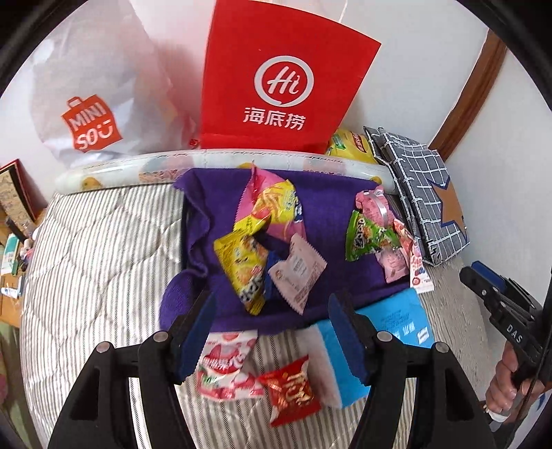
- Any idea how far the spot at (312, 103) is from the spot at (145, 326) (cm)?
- Around 36.9 cm
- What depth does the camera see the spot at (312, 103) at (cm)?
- Around 27.0 cm
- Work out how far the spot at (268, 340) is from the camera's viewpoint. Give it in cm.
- Around 20.9 cm
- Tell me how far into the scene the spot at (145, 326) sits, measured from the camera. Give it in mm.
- Around 183 mm
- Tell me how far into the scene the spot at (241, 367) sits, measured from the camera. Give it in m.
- Around 0.167 m
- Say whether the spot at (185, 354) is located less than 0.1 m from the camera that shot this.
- Yes
